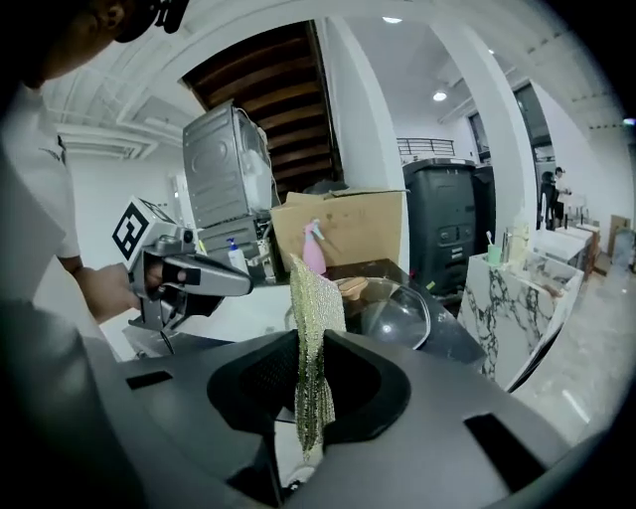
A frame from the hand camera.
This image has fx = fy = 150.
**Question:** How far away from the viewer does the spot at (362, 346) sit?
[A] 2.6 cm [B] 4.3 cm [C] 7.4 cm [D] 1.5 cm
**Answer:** C

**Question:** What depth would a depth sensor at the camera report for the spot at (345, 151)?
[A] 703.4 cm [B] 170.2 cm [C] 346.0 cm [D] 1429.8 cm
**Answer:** B

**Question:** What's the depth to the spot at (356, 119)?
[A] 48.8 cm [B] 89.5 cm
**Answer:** B

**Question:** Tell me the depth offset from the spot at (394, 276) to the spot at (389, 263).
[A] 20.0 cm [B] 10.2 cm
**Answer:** B

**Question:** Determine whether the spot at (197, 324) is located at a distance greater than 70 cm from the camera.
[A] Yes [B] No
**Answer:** B

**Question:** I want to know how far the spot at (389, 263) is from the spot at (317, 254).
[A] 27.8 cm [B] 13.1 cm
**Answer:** A

